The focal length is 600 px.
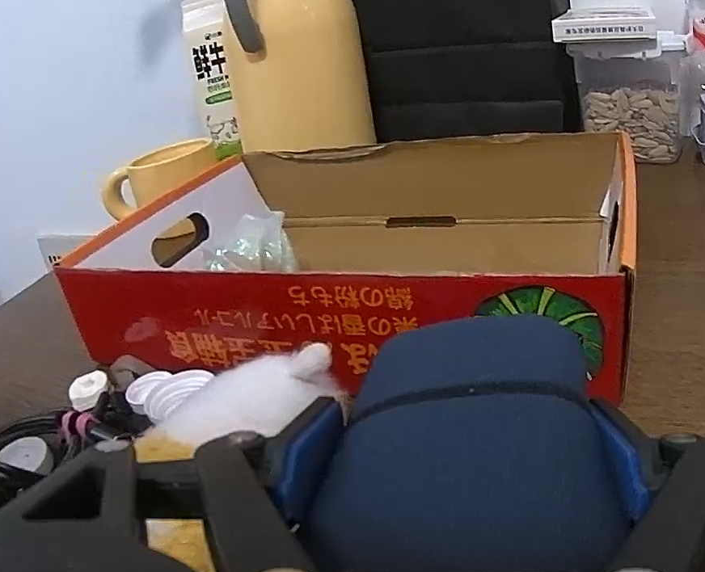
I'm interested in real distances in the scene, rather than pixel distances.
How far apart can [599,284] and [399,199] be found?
0.930 ft

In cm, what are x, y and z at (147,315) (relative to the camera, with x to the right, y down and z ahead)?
(-11.5, 1.7, 32.2)

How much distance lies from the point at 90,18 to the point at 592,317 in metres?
1.066

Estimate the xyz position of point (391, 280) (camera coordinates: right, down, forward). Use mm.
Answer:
(16, -2, 246)

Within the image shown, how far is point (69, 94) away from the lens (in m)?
1.068

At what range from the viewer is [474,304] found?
0.776 ft

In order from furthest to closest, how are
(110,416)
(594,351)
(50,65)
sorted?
(50,65)
(110,416)
(594,351)

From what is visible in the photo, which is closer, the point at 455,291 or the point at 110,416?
the point at 455,291

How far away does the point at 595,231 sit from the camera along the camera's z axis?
408 mm

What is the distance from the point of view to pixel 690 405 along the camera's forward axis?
0.232m

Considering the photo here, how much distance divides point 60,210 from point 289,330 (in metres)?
1.170

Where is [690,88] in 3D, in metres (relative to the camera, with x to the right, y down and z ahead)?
(0.351, -0.212, 0.540)

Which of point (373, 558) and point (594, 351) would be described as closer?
point (373, 558)

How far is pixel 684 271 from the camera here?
0.337 meters

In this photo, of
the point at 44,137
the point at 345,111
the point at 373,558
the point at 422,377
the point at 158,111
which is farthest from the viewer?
the point at 44,137

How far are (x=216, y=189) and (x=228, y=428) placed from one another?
327 mm

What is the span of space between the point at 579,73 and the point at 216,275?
1.400ft

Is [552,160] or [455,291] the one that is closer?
[455,291]

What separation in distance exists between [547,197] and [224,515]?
40.2cm

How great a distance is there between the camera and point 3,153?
1.275 metres

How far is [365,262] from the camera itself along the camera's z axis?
43.7 cm

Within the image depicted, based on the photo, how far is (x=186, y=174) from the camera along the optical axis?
22.16 inches

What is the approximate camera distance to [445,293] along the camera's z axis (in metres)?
0.240
